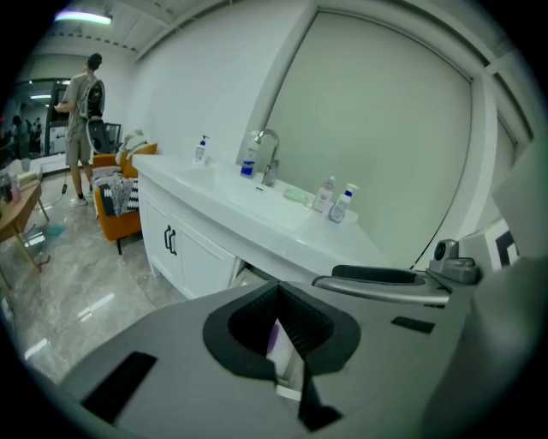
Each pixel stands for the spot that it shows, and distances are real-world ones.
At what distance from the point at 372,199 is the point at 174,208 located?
1.030 m

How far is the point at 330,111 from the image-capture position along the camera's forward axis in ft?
2.135

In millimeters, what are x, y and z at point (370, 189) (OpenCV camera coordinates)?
(603, -183, 708)

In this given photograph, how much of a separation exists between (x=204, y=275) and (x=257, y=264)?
25.7 cm

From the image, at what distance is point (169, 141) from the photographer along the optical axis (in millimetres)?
925

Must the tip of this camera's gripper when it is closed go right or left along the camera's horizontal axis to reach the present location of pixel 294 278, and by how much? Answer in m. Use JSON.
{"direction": "right", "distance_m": 0.038}

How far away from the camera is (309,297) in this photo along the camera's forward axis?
0.238 feet

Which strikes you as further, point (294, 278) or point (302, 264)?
point (294, 278)

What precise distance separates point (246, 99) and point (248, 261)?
35.81 inches

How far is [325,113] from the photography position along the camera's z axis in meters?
0.662

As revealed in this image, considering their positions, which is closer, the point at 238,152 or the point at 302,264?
the point at 302,264

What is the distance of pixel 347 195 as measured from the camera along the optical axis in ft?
1.562

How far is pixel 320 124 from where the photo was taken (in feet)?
2.281

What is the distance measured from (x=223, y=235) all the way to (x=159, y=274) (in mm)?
862

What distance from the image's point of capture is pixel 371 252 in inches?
12.50

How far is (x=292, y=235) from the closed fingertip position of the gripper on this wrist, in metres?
0.122

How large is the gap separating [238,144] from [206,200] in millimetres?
627

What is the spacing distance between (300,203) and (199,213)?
16.59 inches

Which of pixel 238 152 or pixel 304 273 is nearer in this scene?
pixel 304 273

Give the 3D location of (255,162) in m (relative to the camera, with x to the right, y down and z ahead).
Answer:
(-0.107, -0.295, 0.654)

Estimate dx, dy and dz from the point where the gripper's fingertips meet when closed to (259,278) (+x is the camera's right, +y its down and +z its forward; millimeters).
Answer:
(-57, 136, 270)

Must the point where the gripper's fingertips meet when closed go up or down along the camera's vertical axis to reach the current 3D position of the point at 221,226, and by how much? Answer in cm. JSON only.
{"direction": "up", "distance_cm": 3.0}

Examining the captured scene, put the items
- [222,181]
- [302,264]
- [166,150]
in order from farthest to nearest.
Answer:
[166,150] > [222,181] > [302,264]

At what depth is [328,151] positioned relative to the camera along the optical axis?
2.396ft

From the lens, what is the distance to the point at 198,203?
27.6 centimetres

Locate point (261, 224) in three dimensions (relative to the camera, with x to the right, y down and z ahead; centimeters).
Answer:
(-2.6, 1.2, 23.7)

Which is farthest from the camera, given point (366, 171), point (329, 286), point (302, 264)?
point (366, 171)
